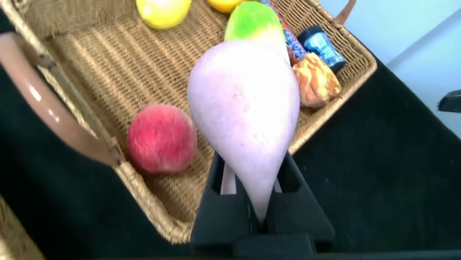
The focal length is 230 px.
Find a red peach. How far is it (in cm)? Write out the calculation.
Position in the image: (162, 139)
Endpoints: (126, 139), (196, 137)
Span in the image = sqrt((196 - 126)**2 + (139 - 137)**2) = 70 px
Actual span ~ 6.2 cm
Distance = focal length * actual span / span in the image = 230 * 6.2 / 70 = 20.4 cm
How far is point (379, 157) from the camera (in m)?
0.363
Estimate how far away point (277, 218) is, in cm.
7.1
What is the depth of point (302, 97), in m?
0.319
